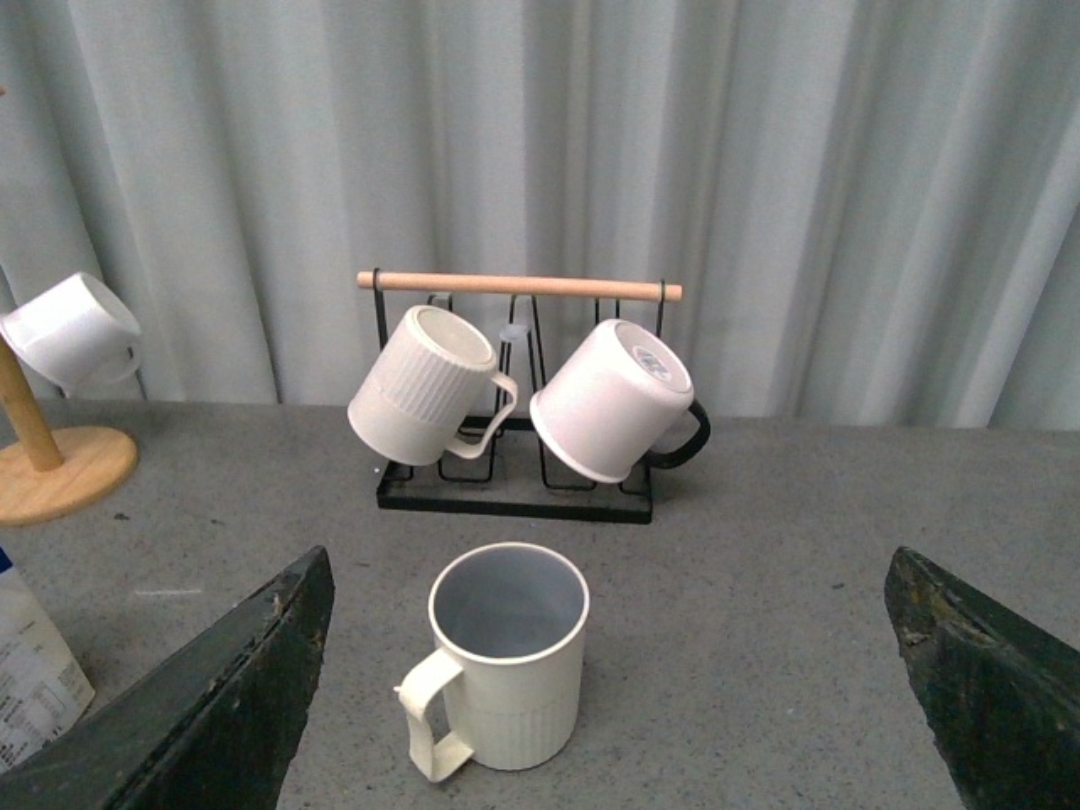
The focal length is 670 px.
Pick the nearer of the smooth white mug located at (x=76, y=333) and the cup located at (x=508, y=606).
cup

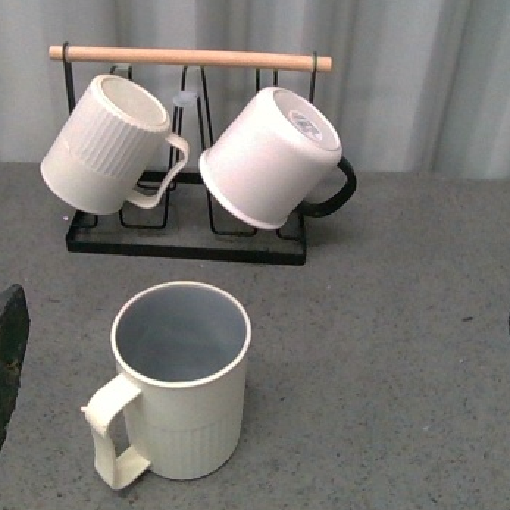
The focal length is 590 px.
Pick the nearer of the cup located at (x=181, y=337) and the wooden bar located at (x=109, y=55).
cup

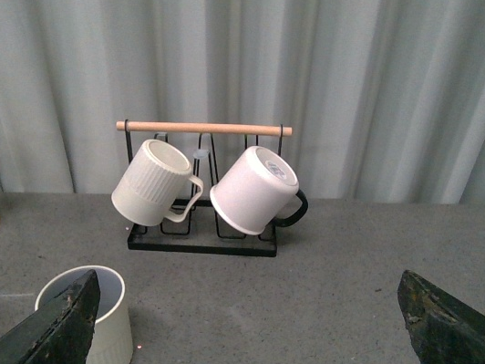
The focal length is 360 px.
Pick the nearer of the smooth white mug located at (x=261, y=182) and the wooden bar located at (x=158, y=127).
smooth white mug

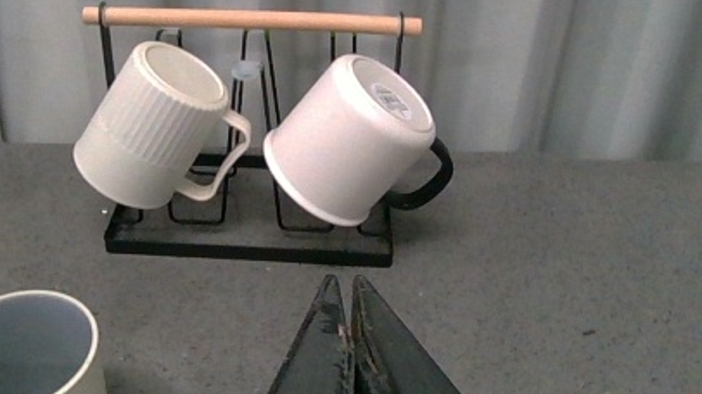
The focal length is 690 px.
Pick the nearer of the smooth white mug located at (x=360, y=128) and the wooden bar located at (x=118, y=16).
smooth white mug

